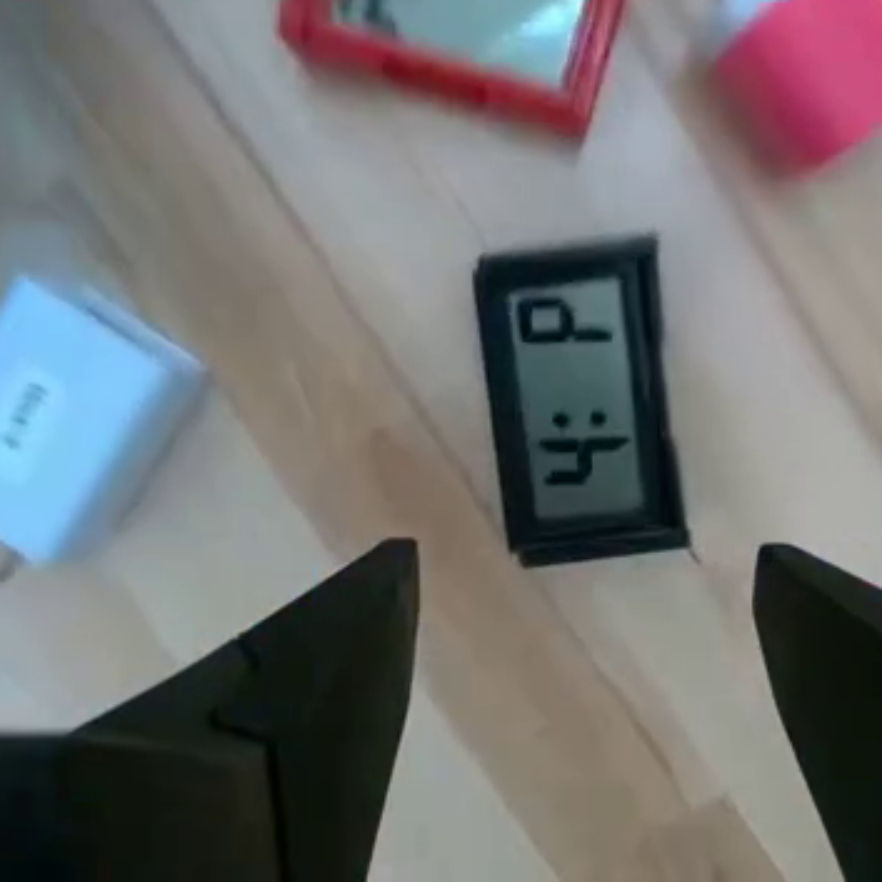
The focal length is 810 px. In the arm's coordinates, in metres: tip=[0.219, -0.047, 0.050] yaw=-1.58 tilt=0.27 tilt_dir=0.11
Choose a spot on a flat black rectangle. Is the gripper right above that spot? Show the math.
Flat black rectangle: pixel (583, 398)
Where the gripper would land: (574, 508)
Gap right in the picture ≈ 0.002 m
Gap up in the picture ≈ 0.022 m
Picture right, in the arm's axes = (cos(yaw), sin(yaw)) = (cos(-1.58), sin(-1.58)) = (-0.009, -1.000)
Picture up, in the arm's axes = (-sin(yaw), cos(yaw)) = (1.000, -0.009)
Move = gap right × picture right + gap up × picture up = 0.002 × (-0.009, -1.000) + 0.022 × (1.000, -0.009) = (0.022, -0.002) m
Goal = tip + move = (0.219, -0.047) + (0.022, -0.002) = (0.241, -0.049) m
Length of the move = √(0.022² + (-0.002)²) = 0.022 m
Lined up (within 0.02 m)? 0.022 ≥ 0.02, so no
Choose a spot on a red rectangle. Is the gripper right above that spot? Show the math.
Red rectangle: pixel (458, 33)
Where the gripper would land: (574, 508)
Gap right in the picture ≈ -0.024 m
Gap up in the picture ≈ 0.095 m
Picture right, in the arm's axes = (cos(yaw), sin(yaw)) = (cos(-1.58), sin(-1.58)) = (-0.009, -1.000)
Picture up, in the arm's axes = (-sin(yaw), cos(yaw)) = (1.000, -0.009)
Move = gap right × picture right + gap up × picture up = -0.024 × (-0.009, -1.000) + 0.095 × (1.000, -0.009) = (0.095, 0.023) m
Goal = tip + move = (0.219, -0.047) + (0.095, 0.023) = (0.314, -0.024) m
Length of the move = √(0.095² + 0.023²) = 0.098 m
Lined up (within 0.02 m)? 0.098 ≥ 0.02, so no
